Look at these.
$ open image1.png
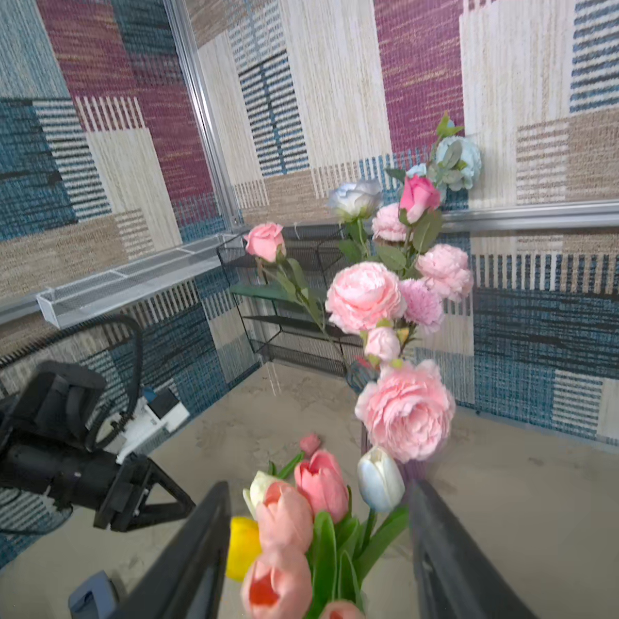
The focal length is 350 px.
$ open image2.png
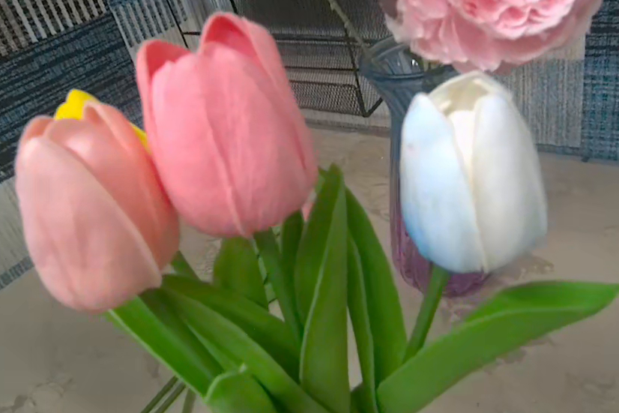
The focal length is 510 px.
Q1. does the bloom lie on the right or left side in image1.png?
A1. right

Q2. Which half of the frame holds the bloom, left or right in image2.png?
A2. right

